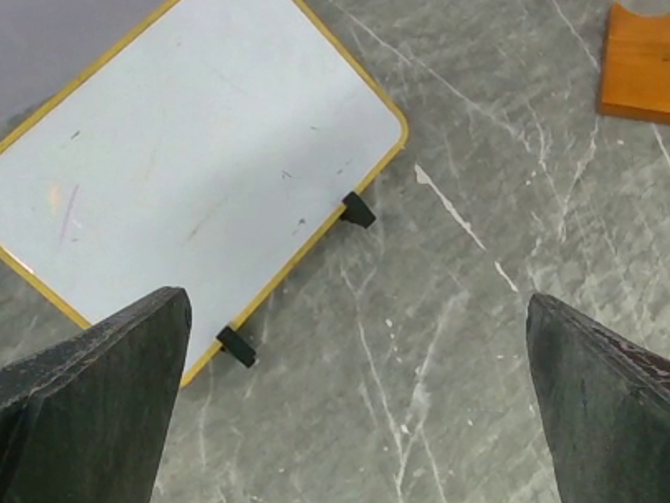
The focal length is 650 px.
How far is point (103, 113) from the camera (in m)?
0.47
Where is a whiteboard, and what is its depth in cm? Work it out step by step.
Position in the image: (204, 154)
Edges: (52, 300), (323, 29)
Apparent size = √((323 − 52)² + (300 − 29)²) = 383 px
Physical size ≈ 29.6 cm
Depth = focal length × physical size ÷ apparent size = 650 × 29.6 ÷ 383 = 50.2 cm
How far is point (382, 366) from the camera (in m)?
0.50
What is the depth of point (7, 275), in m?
0.56
